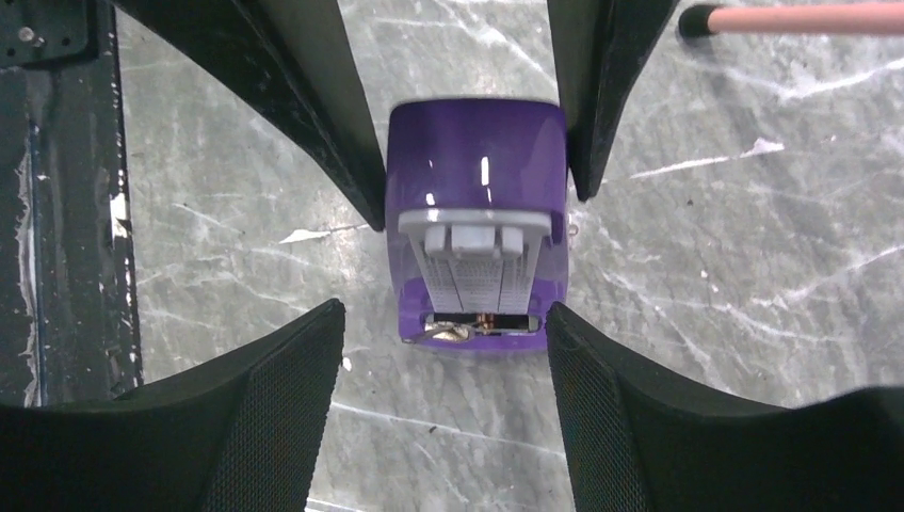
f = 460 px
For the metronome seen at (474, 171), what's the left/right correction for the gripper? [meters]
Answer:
Estimate: 0.009 metres right.
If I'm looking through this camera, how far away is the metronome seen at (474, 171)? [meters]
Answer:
It's 0.096 metres away.
